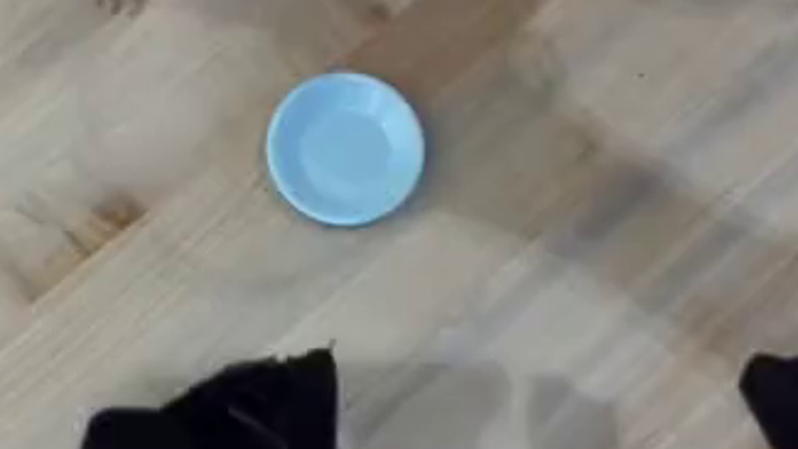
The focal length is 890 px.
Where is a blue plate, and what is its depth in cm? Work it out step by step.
Pixel: (342, 143)
Endpoints: (268, 148), (423, 148)
Size in the image = 423 − 268 = 155 px
Real size ≈ 7.8 cm
Distance from the camera = focal length × real size / size in the image = 890 × 7.8 / 155 = 44.8 cm
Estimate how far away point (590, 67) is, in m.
0.473
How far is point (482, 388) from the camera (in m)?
0.446
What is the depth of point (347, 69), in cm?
46.4
